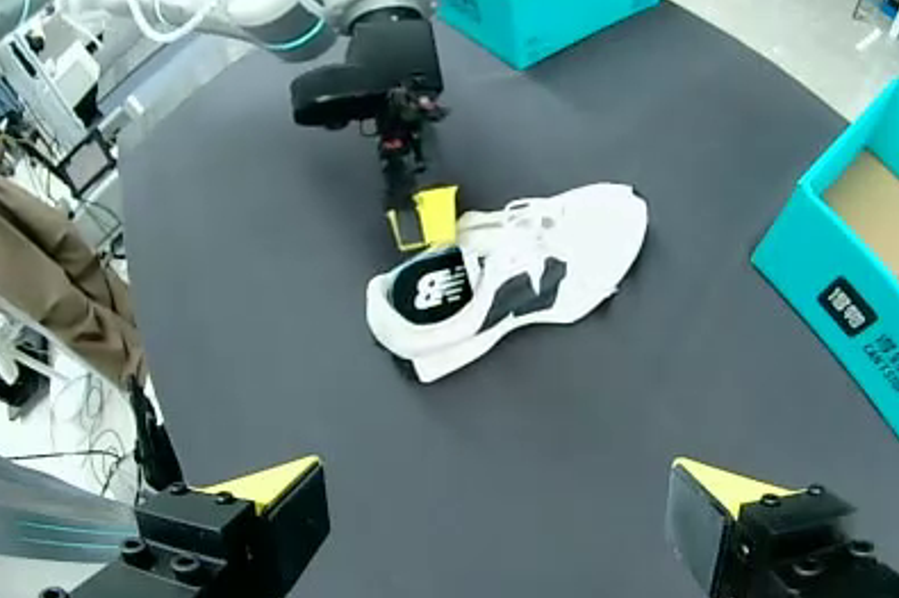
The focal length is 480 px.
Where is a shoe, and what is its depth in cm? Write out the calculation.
Position in the image: (538, 262)
Endpoints: (486, 215), (532, 324)
Size in pixels = √((532 − 486)² + (324 − 215)²) = 118 px
Actual size ≈ 10.9 cm
Distance from the camera = focal length × actual size ÷ size in pixels = 480 × 10.9 ÷ 118 = 44.3 cm
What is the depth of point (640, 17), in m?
0.652
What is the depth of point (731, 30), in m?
1.718
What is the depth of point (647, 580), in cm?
35.8
